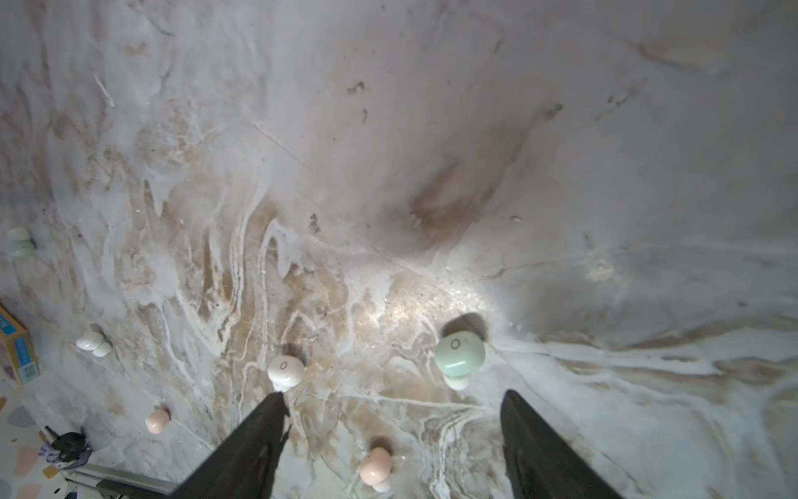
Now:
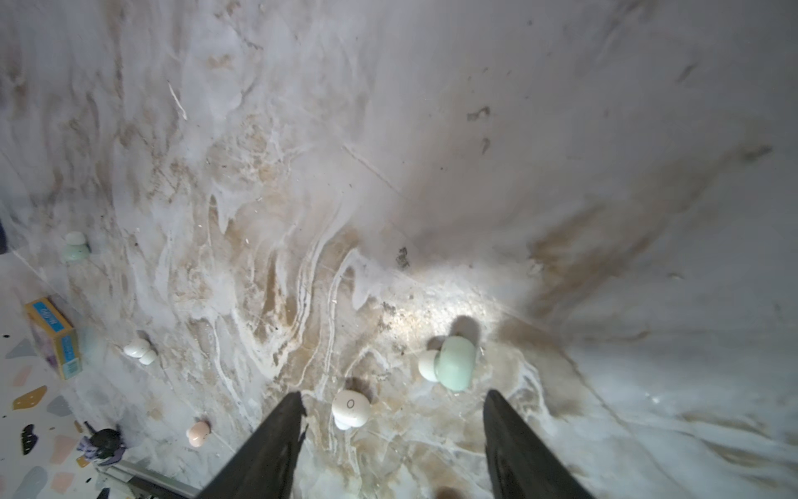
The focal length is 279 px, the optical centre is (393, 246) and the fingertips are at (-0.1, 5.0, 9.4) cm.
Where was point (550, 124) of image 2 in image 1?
[410, 95]
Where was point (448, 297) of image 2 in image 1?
[354, 256]
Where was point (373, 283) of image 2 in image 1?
[293, 251]
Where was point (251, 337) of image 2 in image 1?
[196, 316]
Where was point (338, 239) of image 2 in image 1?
[259, 212]
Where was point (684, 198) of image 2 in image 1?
[512, 151]
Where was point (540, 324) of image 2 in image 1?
[426, 272]
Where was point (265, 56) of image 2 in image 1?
[177, 42]
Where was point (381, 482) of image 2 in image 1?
[324, 441]
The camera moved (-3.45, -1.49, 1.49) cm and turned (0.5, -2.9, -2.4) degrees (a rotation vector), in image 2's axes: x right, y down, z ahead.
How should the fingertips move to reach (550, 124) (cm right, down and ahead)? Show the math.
Match in image 1: (410, 95)
Lens distortion: small
Corrected for the turn = (410, 95) rotated by (-0.5, 2.9, 2.4) degrees = (430, 99)
Shift in x = 430 - 550 = -120 px
Pixels from centre = 430 - 393 = 37 px
Depth = (focal length · move right - pixels from centre · move ahead) / shift = (279 · (-3.45) - 37 · 1.49) / (-120) = (-962.55 - 55.13) / (-120) = -1017.68 / (-120) = 8.5 cm
Right of the camera ≈ 4.8 cm
Down from the camera ≈ -3.5 cm
From the fingertips = (right, down, depth) - fingertips = (4.8, -3.5, 8.5) - (-0.1, 5.0, 9.4) = (4.9, -8.5, -0.9) cm
Between the fingers? no
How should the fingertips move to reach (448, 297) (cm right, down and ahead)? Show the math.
Match in image 1: (354, 256)
Lens distortion: small
Corrected for the turn = (354, 256) rotated by (-0.5, 2.9, 2.4) degrees = (368, 257)
Shift in x = 368 - 448 = -80 px
Pixels from centre = 368 - 393 = -25 px
Depth = (focal length · move right - pixels from centre · move ahead) / shift = (279 · (-3.45) - (-25) · 1.49) / (-80) = (-962.55 - (-37.25)) / (-80) = -925.3 / (-80) = 11.6 cm
Right of the camera = (x - centre x) · depth / focal length = (448 - 393) · 11.6 / 279 = 2.3 cm
Down from the camera = (y - centre y) · depth / focal length = (297 - 246) · 11.6 / 279 = 2.1 cm
From the fingertips = (right, down, depth) - fingertips = (2.3, 2.1, 11.6) - (-0.1, 5.0, 9.4) = (2.4, -2.9, 2.2) cm
Between the fingers? no
